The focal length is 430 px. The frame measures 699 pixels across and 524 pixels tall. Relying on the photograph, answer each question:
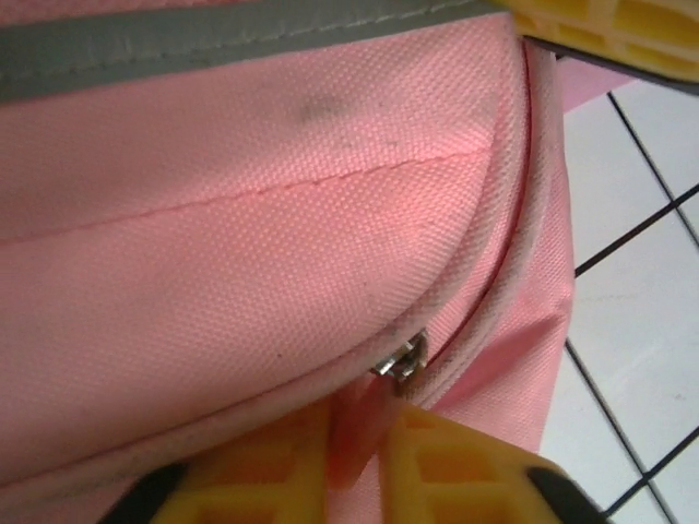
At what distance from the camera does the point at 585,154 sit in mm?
222

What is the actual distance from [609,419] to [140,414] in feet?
0.71

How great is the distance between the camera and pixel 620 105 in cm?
23.1

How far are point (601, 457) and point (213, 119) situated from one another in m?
0.23

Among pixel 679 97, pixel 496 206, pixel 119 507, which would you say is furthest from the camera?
pixel 679 97

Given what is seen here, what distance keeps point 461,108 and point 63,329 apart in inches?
2.67

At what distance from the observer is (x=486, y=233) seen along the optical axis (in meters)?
0.08

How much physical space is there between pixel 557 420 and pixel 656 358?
0.213 feet

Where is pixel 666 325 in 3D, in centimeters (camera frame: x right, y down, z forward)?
(16.3, 3.1, 21.8)

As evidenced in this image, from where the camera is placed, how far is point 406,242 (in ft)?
0.23

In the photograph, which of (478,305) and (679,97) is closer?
(478,305)

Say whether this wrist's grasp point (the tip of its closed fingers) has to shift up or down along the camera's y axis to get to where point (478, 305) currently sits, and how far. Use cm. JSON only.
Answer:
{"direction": "up", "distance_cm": 2.6}

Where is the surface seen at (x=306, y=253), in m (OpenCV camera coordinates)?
(-0.006, -0.002, 0.067)

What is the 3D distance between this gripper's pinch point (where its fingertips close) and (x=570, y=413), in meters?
0.15

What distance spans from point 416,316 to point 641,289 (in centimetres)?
19.8

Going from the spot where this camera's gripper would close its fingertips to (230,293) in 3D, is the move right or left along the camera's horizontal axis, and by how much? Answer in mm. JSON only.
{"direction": "left", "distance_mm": 19}

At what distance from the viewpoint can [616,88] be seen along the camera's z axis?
0.23 metres

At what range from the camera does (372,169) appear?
6.7 cm

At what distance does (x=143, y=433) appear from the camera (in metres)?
0.06

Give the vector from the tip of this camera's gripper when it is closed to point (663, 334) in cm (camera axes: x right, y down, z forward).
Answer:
(15.9, 0.1, 12.3)

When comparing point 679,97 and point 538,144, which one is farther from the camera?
point 679,97

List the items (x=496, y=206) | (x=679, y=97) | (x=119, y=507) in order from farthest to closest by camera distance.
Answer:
1. (x=679, y=97)
2. (x=496, y=206)
3. (x=119, y=507)

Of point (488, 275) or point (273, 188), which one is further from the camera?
point (488, 275)

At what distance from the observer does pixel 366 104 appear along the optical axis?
0.212 ft

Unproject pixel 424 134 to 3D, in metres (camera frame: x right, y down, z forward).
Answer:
(0.012, -0.021, 0.069)

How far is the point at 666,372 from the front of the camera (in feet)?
0.70
